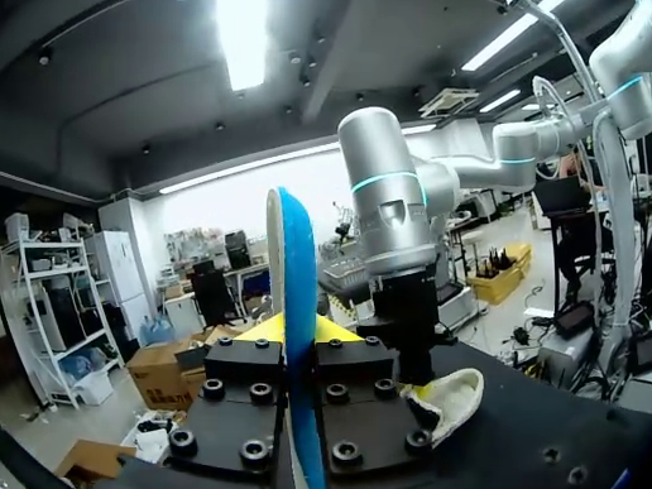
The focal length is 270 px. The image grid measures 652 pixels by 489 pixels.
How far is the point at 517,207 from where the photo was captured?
5.448 meters

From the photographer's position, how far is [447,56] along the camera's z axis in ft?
11.592

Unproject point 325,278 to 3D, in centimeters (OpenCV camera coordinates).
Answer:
(-0.3, 23.0, 179.0)

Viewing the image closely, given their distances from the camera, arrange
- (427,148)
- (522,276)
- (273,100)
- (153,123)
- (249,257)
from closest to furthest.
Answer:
(522,276), (153,123), (273,100), (249,257), (427,148)

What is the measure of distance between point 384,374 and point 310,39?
3.631m

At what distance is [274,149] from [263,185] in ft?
2.392

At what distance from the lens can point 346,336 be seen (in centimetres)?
9.6

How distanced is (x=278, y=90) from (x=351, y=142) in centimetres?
408.9

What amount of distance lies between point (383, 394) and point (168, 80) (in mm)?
3715

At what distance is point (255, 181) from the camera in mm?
4834

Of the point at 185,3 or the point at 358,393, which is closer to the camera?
the point at 358,393

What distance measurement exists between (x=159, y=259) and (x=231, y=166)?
2331 millimetres

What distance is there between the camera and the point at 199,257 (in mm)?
4663

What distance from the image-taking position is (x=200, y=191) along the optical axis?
4.669 meters

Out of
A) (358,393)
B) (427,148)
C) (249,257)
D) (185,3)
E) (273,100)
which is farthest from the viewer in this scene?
(427,148)

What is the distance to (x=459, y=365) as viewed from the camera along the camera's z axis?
0.499 m

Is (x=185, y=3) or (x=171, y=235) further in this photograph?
(x=171, y=235)

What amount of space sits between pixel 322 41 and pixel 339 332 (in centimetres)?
333.3

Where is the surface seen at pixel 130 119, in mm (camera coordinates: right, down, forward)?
(-2841, -1785, 2818)

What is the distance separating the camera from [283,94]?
3.809 metres

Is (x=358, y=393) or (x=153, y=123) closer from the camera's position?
(x=358, y=393)

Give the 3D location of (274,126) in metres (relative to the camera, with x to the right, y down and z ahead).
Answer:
(-0.913, -2.141, 4.479)

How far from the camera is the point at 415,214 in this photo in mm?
318
